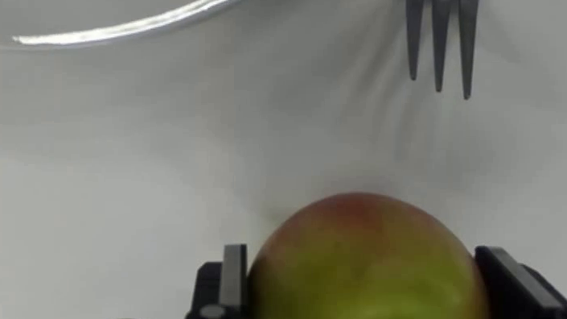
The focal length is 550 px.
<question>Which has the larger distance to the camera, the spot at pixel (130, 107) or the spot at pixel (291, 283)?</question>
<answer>spot at pixel (130, 107)</answer>
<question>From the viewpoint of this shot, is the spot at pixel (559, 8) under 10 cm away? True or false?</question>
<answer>False</answer>
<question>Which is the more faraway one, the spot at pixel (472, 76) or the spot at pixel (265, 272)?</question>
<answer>spot at pixel (472, 76)</answer>
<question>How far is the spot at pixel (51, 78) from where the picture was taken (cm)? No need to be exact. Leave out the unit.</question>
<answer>18</answer>
